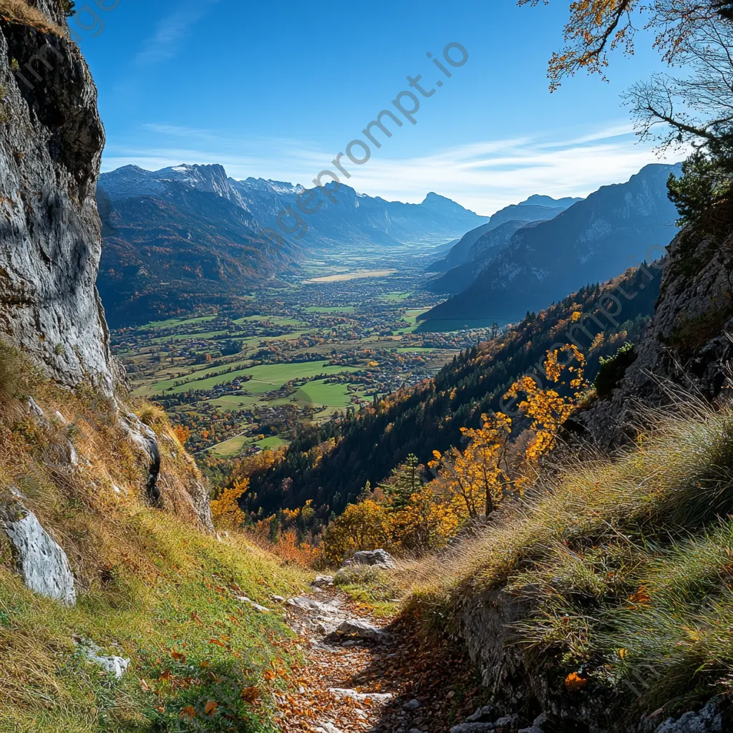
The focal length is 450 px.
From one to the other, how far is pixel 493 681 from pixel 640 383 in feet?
38.1

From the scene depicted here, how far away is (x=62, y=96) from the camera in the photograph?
14.0 metres

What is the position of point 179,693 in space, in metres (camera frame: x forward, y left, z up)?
(4.97, 2.06, -3.60)

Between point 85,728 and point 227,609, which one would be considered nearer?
point 85,728

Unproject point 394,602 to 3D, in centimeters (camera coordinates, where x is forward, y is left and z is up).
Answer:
(1296, -81, -678)

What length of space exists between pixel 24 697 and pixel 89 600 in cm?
240

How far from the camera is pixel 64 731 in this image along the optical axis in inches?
145

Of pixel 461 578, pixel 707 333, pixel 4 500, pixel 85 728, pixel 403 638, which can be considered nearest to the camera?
pixel 85 728

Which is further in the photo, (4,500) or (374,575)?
(374,575)

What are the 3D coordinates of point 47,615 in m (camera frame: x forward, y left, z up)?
(4.92, 3.48, -2.71)

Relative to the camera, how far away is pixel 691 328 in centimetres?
1241

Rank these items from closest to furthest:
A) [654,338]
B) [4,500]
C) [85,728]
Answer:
[85,728] → [4,500] → [654,338]

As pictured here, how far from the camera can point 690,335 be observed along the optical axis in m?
12.2

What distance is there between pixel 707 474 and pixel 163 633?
7133 mm

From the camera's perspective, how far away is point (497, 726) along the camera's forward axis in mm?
4996

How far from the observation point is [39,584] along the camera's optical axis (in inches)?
208

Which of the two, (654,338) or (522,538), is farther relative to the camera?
(654,338)

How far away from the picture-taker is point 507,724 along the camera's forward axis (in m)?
4.91

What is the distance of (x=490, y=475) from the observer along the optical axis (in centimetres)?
2277

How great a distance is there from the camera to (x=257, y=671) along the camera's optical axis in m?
6.29

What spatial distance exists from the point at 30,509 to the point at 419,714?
614cm

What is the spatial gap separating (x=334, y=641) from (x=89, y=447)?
6.99 metres

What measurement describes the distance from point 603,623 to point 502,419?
16.6 metres
